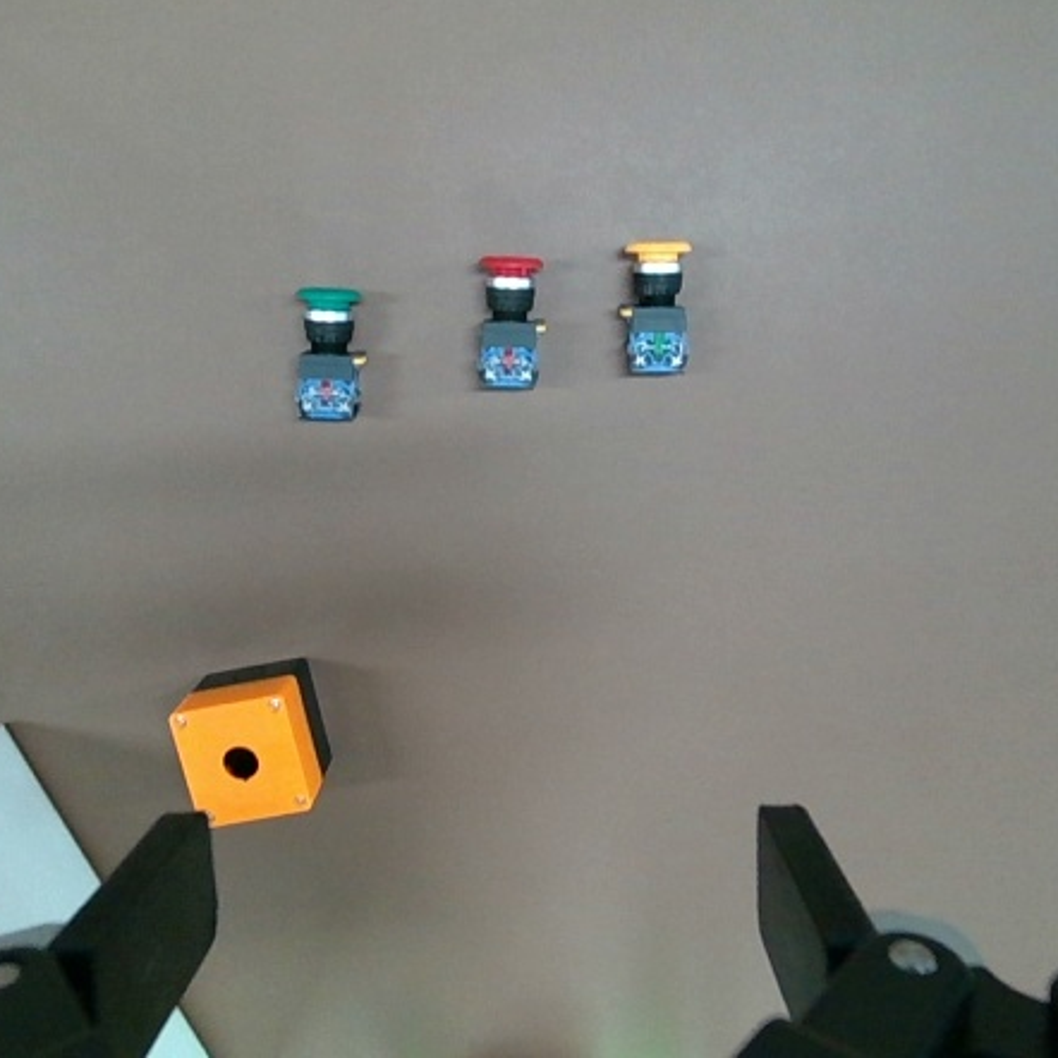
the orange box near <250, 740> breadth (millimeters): 88
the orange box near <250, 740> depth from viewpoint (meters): 0.558
